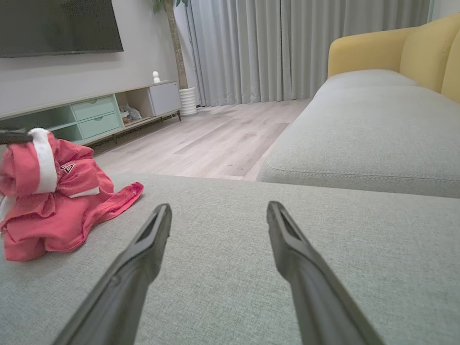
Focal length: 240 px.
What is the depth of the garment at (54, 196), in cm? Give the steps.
Real span ≈ 13.9 cm
Edge pixels: (13, 144), (86, 237)
Apparent span = √((86 − 13)² + (237 − 144)²) = 118 px
Distance from the camera = focal length × real span ÷ apparent span = 240 × 13.9 ÷ 118 = 28.3 cm
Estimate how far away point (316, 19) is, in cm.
284.8
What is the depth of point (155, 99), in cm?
263.7
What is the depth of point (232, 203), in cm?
32.7
